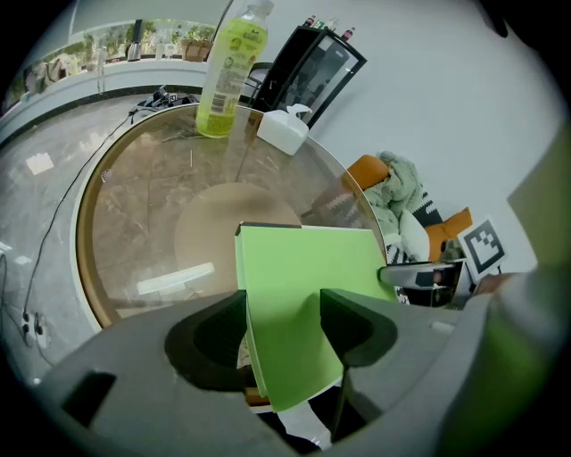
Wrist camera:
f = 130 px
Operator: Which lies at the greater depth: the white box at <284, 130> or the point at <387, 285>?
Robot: The white box at <284, 130>.
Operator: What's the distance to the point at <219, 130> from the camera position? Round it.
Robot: 18 centimeters.
